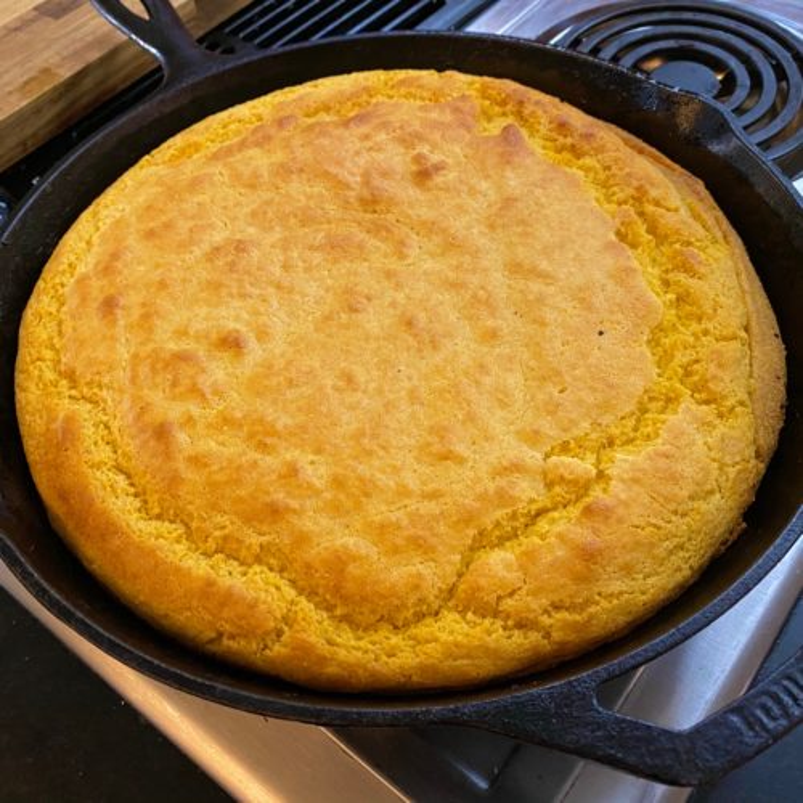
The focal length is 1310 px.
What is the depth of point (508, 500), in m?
0.44
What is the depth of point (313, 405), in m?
0.46
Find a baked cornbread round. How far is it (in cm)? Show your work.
Location: (402, 379)
Opposite edges: (16, 392), (781, 373)
Span in the image = √((781 − 16)² + (392 − 373)²) = 765 px
Physical span ≈ 27.5 cm
Depth = focal length × physical span / span in the image = 1310 × 27.5 / 765 = 47.1 cm
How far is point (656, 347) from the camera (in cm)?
48.1
